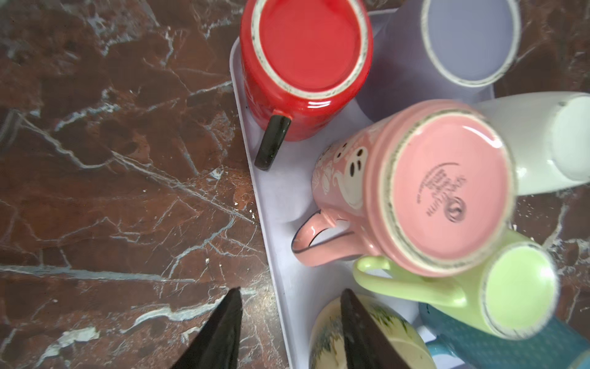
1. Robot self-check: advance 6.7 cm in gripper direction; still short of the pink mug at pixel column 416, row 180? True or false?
false
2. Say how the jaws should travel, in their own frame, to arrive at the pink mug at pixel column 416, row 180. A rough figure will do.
right: 6 cm, then up: 4 cm, then forward: 3 cm
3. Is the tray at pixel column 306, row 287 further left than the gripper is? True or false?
false
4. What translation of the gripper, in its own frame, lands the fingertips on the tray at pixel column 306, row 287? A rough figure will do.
right: 1 cm, then down: 10 cm, then forward: 8 cm
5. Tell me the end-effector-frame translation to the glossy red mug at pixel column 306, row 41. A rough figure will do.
right: 1 cm, then up: 10 cm, then forward: 8 cm
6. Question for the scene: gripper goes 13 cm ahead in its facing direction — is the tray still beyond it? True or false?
false
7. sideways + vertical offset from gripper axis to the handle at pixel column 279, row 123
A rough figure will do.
left: 1 cm, then up: 6 cm
